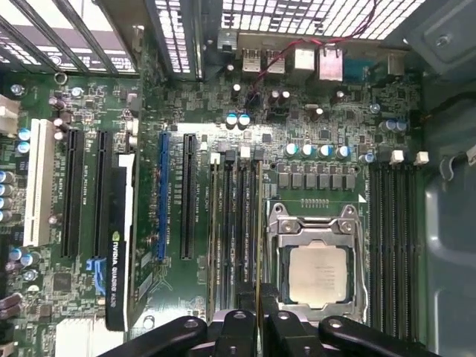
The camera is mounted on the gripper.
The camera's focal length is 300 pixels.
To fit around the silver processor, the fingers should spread 4.4 cm.
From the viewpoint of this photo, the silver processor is 21.5 cm away.
